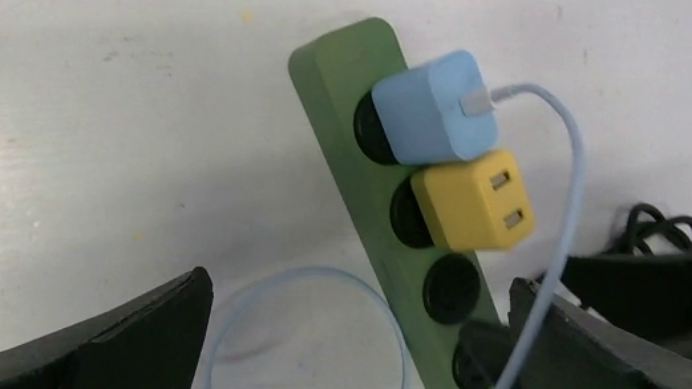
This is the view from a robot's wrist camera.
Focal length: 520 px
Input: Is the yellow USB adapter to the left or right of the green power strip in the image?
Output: right
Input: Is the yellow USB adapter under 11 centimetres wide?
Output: Yes.
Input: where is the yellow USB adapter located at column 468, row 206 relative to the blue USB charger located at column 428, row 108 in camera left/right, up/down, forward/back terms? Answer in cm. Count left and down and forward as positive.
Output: (-1.8, +4.0, +0.8)
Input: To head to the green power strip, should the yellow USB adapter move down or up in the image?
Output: up
